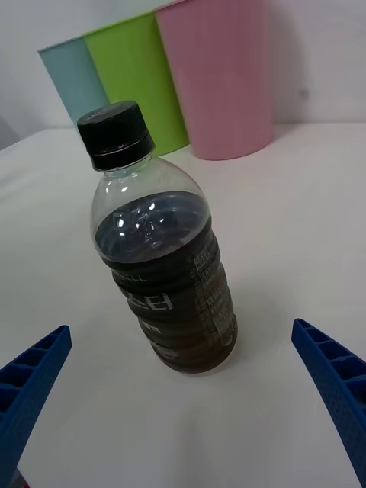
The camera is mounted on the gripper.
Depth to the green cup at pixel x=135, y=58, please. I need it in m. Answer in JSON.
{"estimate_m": 0.483}

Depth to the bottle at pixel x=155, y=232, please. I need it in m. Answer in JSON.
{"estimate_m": 0.147}

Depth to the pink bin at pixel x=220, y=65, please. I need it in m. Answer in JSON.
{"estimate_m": 0.409}

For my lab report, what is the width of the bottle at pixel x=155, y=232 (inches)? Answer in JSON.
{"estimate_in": 2.5}

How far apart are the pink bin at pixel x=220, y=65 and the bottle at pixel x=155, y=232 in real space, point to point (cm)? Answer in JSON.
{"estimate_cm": 36.3}

